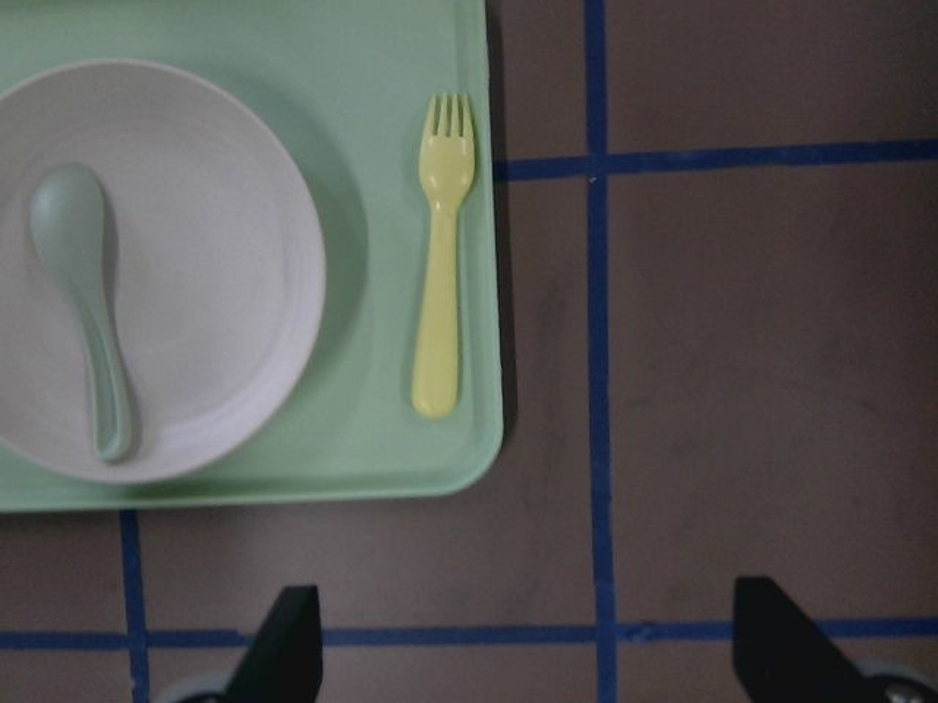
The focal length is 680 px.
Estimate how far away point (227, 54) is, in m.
0.327
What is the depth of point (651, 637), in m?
0.343
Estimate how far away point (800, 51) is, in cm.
31.4
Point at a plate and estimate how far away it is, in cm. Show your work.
Location: (205, 264)
Edges: (163, 66), (163, 479)
Apparent size = 479 - 66 = 413 px
Real size ≈ 19.6 cm
Distance = focal length × real size / apparent size = 680 × 19.6 / 413 = 32.3 cm
